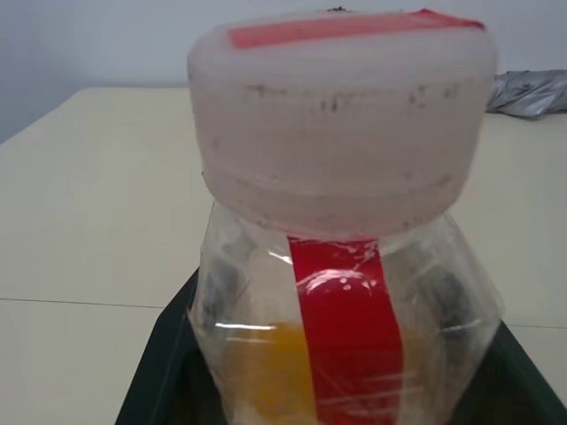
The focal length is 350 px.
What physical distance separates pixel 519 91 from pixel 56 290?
481mm

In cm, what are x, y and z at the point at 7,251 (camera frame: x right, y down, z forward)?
(-20.3, 2.7, 25.0)

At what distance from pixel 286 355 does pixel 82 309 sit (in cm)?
19.0

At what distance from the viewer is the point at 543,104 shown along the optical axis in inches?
15.15

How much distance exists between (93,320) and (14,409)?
0.051 metres

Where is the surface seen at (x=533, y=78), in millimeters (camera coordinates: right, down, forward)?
(280, -155, 388)

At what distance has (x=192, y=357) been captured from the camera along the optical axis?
0.062 meters

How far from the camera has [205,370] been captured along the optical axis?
0.209 feet

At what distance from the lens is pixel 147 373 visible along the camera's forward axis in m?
0.059

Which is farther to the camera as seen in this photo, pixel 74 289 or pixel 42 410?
pixel 74 289

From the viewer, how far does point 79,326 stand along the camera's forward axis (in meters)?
0.198

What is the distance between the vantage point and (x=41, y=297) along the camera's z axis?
21.5cm

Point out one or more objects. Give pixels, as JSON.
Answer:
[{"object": "red strip", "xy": [347, 340]}]

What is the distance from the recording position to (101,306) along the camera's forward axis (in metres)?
0.208

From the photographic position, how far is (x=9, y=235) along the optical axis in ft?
0.871
